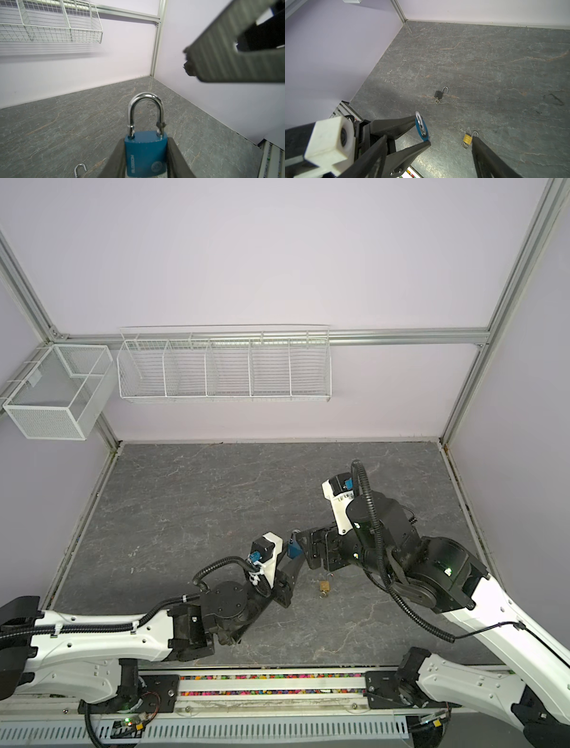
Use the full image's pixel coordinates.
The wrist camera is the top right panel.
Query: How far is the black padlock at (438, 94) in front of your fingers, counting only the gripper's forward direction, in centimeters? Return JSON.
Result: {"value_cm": 32.2}
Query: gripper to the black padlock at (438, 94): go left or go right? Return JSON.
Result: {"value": "right"}
